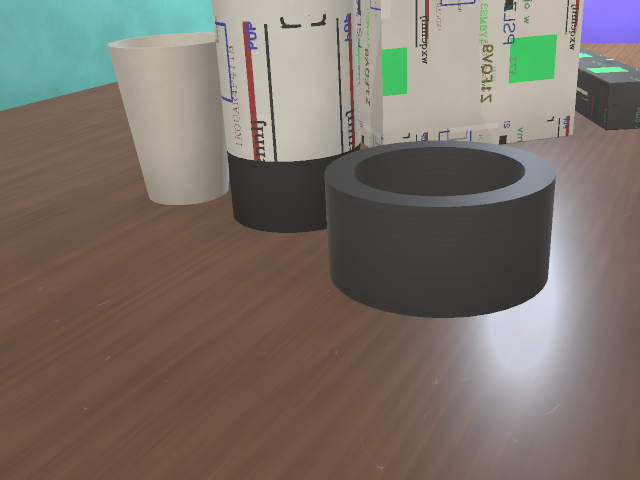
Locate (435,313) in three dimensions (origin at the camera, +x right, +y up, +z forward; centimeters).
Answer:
(4.7, -3.0, 29.4)

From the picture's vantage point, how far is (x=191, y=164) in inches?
17.02

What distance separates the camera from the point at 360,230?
0.972 ft

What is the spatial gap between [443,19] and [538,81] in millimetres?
90

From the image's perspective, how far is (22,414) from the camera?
24.6 cm

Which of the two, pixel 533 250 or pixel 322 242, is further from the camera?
pixel 322 242

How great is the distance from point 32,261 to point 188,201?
0.341 ft

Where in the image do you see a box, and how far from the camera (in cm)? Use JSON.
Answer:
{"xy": [608, 92], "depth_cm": 54.9}

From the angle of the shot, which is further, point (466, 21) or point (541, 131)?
point (541, 131)

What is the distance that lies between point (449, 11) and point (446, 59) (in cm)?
3.2

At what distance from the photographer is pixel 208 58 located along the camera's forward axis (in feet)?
1.349

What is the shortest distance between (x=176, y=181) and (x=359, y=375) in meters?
0.221

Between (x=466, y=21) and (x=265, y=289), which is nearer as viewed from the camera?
(x=265, y=289)

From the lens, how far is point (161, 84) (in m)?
0.407

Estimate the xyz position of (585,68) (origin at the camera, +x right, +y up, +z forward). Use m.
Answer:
(0.224, 0.145, 0.610)

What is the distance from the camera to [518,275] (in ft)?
0.969

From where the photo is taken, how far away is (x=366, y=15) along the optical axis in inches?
19.95

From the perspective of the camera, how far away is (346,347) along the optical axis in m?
0.276
